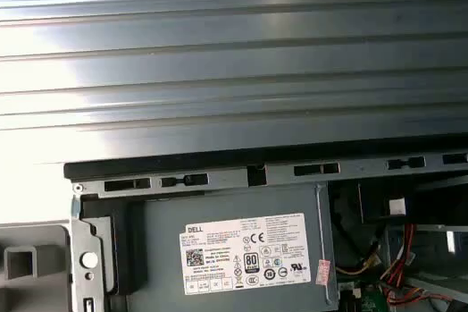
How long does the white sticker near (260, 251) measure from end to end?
approx. 7.6cm
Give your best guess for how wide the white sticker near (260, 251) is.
approx. 4.2cm
